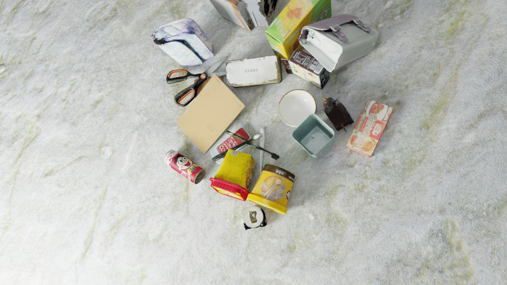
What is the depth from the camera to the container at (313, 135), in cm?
102.6
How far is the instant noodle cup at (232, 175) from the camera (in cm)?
107.6
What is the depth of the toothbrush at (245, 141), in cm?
110.5
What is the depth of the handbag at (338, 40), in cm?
102.1
